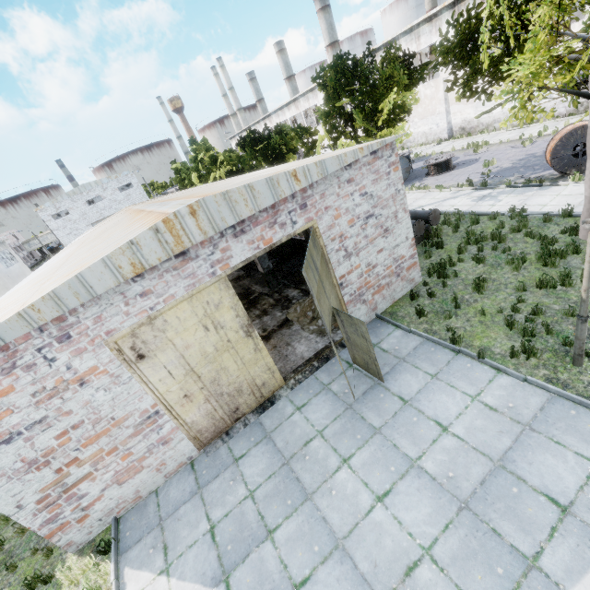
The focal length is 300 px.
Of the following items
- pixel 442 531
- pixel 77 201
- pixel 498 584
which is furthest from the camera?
pixel 77 201

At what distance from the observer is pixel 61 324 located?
5.71 meters

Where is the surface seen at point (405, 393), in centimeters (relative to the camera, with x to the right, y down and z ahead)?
(271, 242, 726)

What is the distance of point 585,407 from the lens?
219 inches

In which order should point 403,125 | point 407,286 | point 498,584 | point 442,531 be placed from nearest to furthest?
point 498,584, point 442,531, point 407,286, point 403,125

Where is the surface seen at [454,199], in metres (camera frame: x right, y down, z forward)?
(8.71, -5.23, 16.16)

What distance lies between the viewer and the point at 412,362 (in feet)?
26.1

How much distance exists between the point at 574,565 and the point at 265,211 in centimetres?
801

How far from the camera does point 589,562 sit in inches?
159

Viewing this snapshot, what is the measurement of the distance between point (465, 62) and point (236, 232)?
303 inches

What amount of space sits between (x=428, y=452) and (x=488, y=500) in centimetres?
116

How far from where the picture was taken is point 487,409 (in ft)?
20.4

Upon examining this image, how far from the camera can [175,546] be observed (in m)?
6.21

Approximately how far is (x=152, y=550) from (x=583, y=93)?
602 inches

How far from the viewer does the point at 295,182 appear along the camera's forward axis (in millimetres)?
7160

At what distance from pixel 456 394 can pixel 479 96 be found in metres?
8.75

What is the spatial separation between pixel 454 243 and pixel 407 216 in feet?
12.8

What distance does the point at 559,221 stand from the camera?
10875 millimetres

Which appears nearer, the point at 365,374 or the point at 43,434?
the point at 43,434

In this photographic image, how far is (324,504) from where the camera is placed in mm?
5836

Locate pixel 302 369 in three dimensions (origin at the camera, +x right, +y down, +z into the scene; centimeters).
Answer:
(24, 230, 913)

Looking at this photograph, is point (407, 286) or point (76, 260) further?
point (407, 286)

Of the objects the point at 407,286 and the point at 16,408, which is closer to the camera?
the point at 16,408
